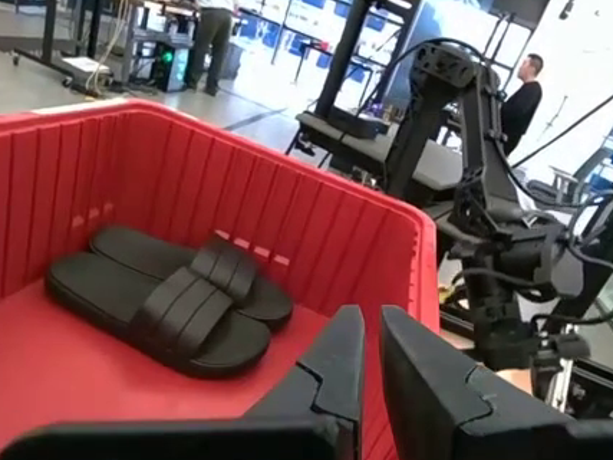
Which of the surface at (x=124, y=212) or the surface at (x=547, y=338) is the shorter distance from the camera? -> surface at (x=547, y=338)
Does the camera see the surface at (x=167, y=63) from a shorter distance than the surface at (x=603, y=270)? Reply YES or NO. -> NO
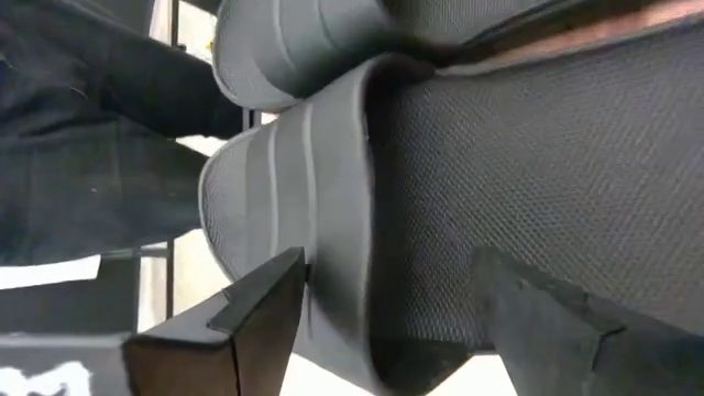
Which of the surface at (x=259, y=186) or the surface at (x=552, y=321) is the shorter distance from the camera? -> surface at (x=552, y=321)
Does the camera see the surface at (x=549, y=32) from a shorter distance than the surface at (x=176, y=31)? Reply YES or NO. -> YES
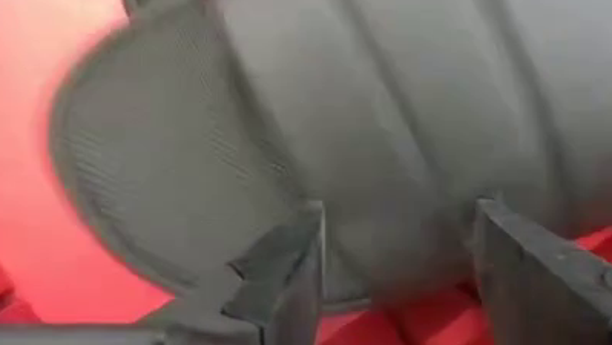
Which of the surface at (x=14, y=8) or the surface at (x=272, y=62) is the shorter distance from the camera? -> surface at (x=272, y=62)
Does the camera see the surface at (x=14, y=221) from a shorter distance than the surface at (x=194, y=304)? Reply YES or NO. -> NO
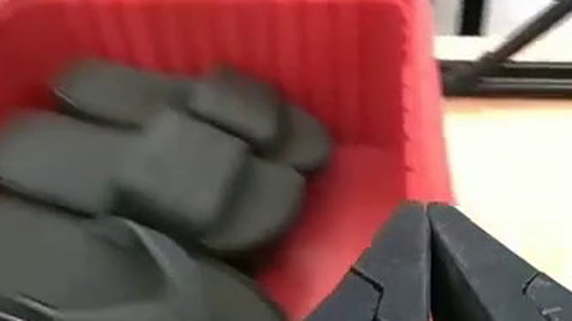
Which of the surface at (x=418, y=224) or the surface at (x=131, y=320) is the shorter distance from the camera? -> surface at (x=418, y=224)
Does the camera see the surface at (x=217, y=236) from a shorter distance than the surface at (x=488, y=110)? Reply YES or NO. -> YES
